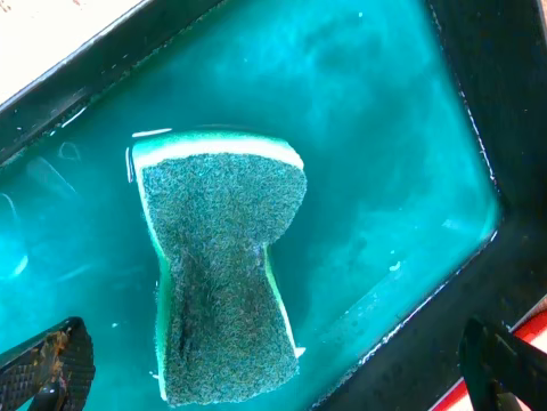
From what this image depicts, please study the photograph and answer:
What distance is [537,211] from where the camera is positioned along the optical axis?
0.178 meters

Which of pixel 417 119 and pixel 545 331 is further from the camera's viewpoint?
pixel 545 331

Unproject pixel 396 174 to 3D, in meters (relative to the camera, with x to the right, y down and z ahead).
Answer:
(0.056, -0.014, 0.169)

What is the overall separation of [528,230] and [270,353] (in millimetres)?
145

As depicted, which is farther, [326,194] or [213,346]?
[326,194]

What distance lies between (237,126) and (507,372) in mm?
109

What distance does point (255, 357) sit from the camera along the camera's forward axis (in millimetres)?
132

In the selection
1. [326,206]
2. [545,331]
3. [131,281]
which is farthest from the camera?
[545,331]

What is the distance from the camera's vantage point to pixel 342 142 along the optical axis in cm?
15.5

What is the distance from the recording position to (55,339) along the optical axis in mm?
82

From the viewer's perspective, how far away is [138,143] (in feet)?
0.418

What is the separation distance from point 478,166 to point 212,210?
14.1cm

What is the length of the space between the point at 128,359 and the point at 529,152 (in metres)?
0.191

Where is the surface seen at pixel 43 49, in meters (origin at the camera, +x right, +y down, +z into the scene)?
(-0.070, -0.047, 0.112)

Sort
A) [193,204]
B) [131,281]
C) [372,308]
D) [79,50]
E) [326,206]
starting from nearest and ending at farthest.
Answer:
[79,50] < [193,204] < [131,281] < [326,206] < [372,308]

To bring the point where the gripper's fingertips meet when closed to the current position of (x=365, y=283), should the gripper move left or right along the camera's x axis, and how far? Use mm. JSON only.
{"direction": "right", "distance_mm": 45}

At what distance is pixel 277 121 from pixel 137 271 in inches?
3.05

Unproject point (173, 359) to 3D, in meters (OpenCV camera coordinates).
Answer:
(-0.034, 0.052, 0.125)

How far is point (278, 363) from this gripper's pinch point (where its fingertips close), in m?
0.047

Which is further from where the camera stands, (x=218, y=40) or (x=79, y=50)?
(x=218, y=40)

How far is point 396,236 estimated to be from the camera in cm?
17.8

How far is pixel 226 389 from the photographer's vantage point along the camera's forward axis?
0.428 ft

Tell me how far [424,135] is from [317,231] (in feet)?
0.218

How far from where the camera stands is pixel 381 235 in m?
0.175

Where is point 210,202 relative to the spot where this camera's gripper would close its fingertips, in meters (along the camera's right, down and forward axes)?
(-0.020, -0.035, 0.021)

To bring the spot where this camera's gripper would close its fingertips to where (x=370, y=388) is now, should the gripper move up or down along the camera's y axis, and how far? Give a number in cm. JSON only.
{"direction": "down", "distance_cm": 5.6}

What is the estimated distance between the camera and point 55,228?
0.125m
